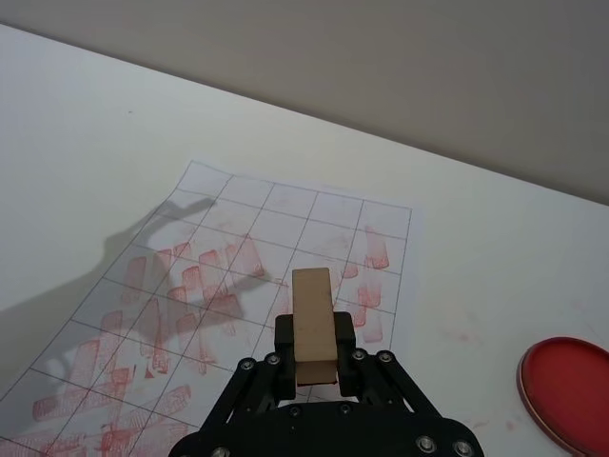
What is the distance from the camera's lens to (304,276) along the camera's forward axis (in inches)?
7.14

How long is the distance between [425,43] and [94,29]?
40.5cm

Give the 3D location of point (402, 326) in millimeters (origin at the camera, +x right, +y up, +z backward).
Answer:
(71, -70, -270)

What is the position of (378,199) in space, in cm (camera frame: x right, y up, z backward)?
(6.6, 2.6, -33.2)

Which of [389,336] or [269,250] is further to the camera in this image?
[269,250]

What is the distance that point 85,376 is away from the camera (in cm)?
25.6

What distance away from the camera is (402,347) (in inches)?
10.31

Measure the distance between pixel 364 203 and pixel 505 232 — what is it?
118mm

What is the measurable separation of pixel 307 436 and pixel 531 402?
20.1 cm

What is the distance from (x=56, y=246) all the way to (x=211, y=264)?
5.50 inches

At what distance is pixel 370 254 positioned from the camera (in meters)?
0.302

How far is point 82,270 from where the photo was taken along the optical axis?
30.5 centimetres

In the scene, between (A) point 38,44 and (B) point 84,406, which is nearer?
(B) point 84,406

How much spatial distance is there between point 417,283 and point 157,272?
206 millimetres

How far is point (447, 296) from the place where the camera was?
11.06 inches

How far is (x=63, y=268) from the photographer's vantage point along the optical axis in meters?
0.307

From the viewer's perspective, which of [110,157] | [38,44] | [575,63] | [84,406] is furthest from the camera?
[38,44]

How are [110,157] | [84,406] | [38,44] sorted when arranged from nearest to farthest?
[84,406] < [110,157] < [38,44]

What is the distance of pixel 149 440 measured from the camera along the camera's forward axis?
0.232 metres

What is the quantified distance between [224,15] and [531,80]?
0.295 m

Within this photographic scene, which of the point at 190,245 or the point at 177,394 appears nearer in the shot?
the point at 177,394

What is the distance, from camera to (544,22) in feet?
0.876

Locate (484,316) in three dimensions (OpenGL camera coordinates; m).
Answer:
(0.132, -0.064, -0.271)
